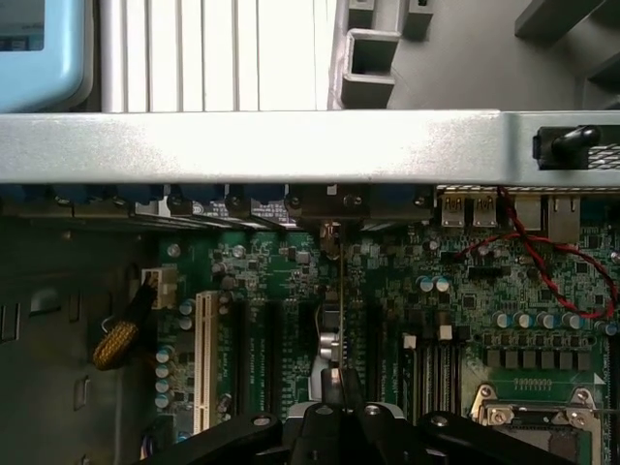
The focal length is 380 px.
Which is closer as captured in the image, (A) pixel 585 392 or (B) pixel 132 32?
(A) pixel 585 392

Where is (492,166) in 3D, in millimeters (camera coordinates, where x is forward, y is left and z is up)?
(84, -40, 16)

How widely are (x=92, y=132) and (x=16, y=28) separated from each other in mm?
224

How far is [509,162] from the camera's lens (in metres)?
0.084

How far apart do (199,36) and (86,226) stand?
15.5 centimetres

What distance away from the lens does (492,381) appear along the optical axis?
228 mm

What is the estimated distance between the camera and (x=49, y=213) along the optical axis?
0.133 m

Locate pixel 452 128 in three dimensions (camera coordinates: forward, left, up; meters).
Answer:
(0.084, -0.032, 0.024)

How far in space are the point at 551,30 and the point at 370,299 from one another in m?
0.202

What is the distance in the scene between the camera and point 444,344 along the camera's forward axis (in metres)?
0.221

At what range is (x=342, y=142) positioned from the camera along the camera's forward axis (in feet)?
0.282

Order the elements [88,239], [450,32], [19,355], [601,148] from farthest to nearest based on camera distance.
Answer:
1. [450,32]
2. [88,239]
3. [19,355]
4. [601,148]

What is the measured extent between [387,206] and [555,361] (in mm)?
175

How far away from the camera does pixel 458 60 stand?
0.795 feet

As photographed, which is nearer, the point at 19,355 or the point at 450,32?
the point at 19,355

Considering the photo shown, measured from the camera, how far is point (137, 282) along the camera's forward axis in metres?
0.230

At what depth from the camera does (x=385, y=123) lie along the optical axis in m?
0.086

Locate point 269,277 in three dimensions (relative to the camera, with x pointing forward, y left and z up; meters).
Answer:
(0.238, 0.025, -0.025)

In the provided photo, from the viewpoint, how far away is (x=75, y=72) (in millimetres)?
227

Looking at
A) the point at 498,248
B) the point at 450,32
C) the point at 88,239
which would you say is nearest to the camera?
the point at 88,239

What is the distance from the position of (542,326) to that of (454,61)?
173mm

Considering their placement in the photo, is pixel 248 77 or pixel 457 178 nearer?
pixel 457 178

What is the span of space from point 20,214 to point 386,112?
0.130 meters
